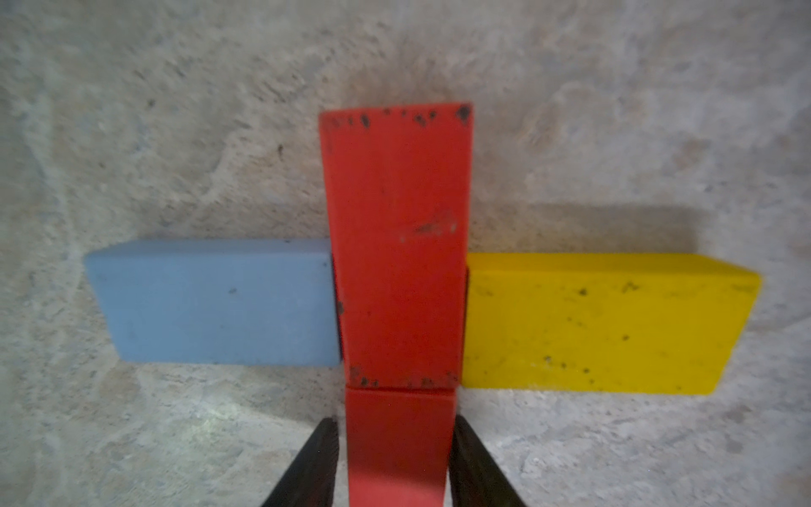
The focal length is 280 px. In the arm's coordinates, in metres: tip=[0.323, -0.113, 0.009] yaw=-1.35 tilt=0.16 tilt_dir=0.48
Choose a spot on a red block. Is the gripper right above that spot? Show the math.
Red block: at (398, 423)
Where the gripper would land: (394, 425)
Gap right in the image ≈ 0.002 m
Gap up in the image ≈ 0.017 m
Image right, in the arm's axes = (cos(yaw), sin(yaw)) = (cos(-1.35), sin(-1.35)) = (0.219, -0.976)
Image up, in the arm's axes = (-sin(yaw), cos(yaw)) = (0.976, 0.219)
Move = gap right × image right + gap up × image up = 0.002 × (0.219, -0.976) + 0.017 × (0.976, 0.219) = (0.017, 0.002) m
Goal = tip + move = (0.323, -0.113) + (0.017, 0.002) = (0.340, -0.111) m
Distance to move = √(0.017² + 0.002²) = 0.017 m
Lined up (within 0.02 m)? 0.017 < 0.02, so yes
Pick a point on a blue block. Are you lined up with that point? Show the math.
Blue block: at (221, 301)
Where the gripper would land: (394, 425)
Gap right in the image ≈ -0.040 m
Gap up in the image ≈ 0.049 m
Image right, in the arm's axes = (cos(yaw), sin(yaw)) = (cos(-1.35), sin(-1.35)) = (0.219, -0.976)
Image up, in the arm's axes = (-sin(yaw), cos(yaw)) = (0.976, 0.219)
Move = gap right × image right + gap up × image up = -0.040 × (0.219, -0.976) + 0.049 × (0.976, 0.219) = (0.039, 0.050) m
Goal = tip + move = (0.323, -0.113) + (0.039, 0.050) = (0.362, -0.063) m
Distance to move = √(0.039² + 0.050²) = 0.063 m
Lined up (within 0.02 m)? 0.063 ≥ 0.02, so no
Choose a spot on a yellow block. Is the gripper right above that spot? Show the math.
Yellow block: at (626, 323)
Where the gripper would land: (394, 425)
Gap right in the image ≈ 0.052 m
Gap up in the image ≈ 0.046 m
Image right, in the arm's axes = (cos(yaw), sin(yaw)) = (cos(-1.35), sin(-1.35)) = (0.219, -0.976)
Image up, in the arm's axes = (-sin(yaw), cos(yaw)) = (0.976, 0.219)
Move = gap right × image right + gap up × image up = 0.052 × (0.219, -0.976) + 0.046 × (0.976, 0.219) = (0.056, -0.041) m
Goal = tip + move = (0.323, -0.113) + (0.056, -0.041) = (0.379, -0.154) m
Distance to move = √(0.056² + (-0.041)²) = 0.069 m
Lined up (within 0.02 m)? 0.069 ≥ 0.02, so no
